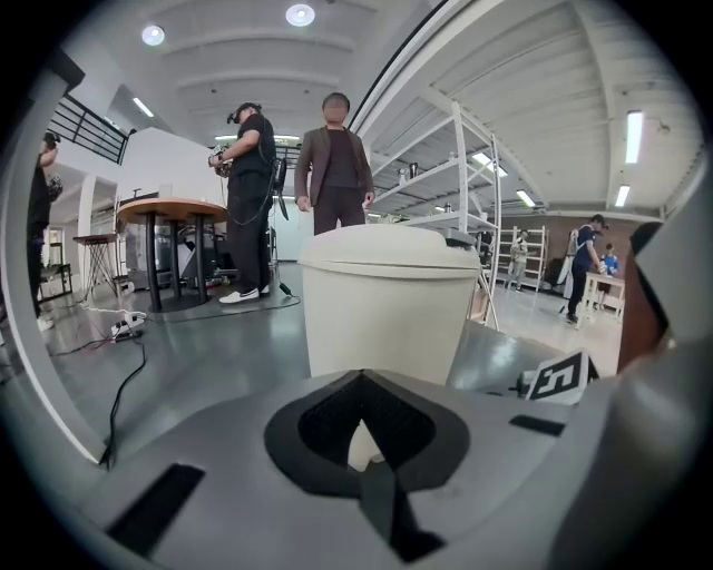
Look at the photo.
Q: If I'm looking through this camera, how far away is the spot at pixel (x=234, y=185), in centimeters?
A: 92.6
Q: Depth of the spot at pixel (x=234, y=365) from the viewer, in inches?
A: 19.2
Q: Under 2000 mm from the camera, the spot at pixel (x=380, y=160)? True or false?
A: False
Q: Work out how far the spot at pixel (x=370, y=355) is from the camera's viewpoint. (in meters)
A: 0.168
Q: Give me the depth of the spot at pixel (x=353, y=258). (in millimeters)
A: 144
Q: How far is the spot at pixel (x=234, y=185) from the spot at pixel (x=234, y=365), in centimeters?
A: 118.2
